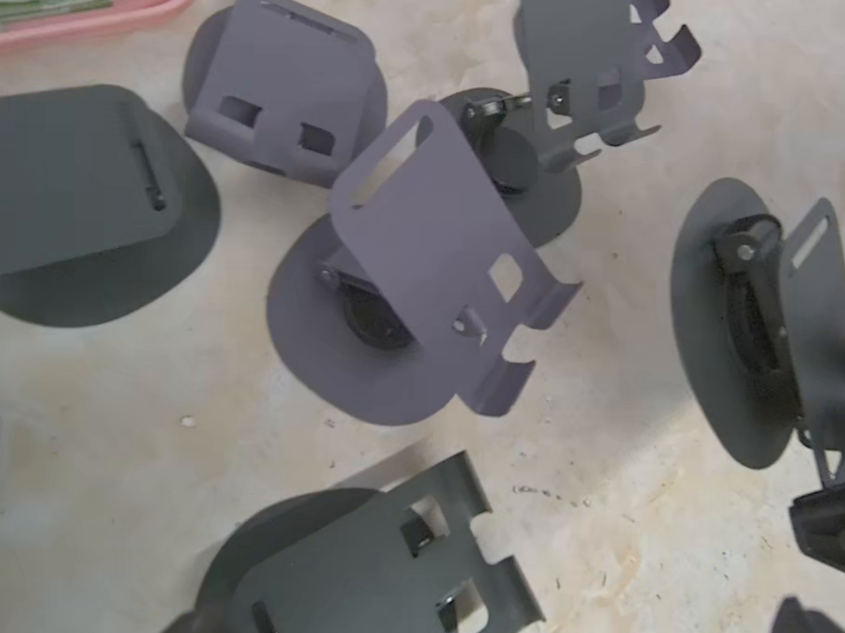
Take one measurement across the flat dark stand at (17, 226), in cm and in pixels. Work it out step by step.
Actual size ~ 6.7 cm
Edges: (15, 95), (19, 320)
Apparent size = sqrt((19 - 15)**2 + (320 - 95)**2) = 225 px
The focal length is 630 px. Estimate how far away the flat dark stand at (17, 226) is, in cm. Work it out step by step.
Distance from the camera = focal length * actual size / apparent size = 630 * 6.7 / 225 = 18.8 cm
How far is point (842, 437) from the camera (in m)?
0.187
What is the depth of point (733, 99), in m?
0.408
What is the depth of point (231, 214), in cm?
23.3
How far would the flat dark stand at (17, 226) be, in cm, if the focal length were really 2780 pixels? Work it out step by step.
Distance from the camera = focal length * actual size / apparent size = 2780 * 6.7 / 225 = 82.8 cm
